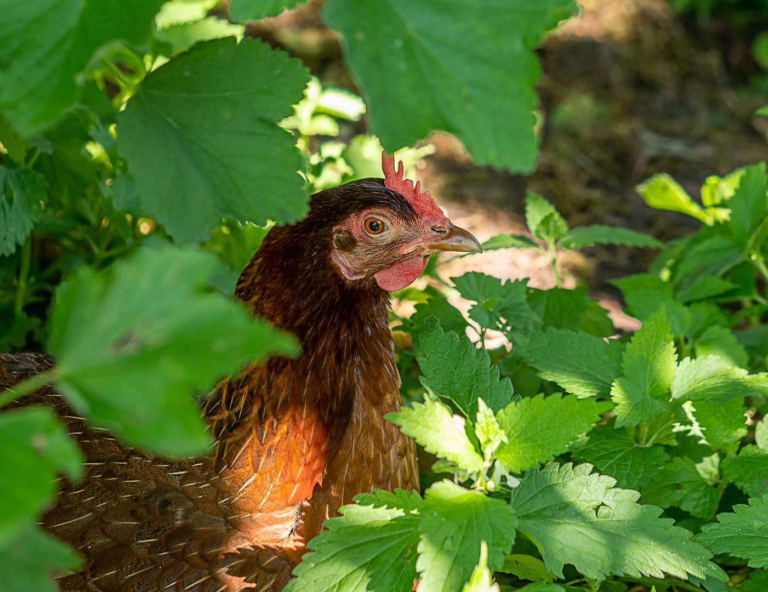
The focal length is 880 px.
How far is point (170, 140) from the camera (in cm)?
43.6
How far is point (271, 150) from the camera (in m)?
0.442
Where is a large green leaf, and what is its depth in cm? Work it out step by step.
Pixel: (152, 346)
Opposite edges: (53, 352), (288, 336)
Span in pixels = √((288 - 53)² + (352 - 336)²) = 236 px
Actual span ≈ 9.0 cm
Distance from the camera = focal length × actual span / span in pixels = 880 × 9.0 / 236 = 33.6 cm
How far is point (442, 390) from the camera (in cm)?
50.2
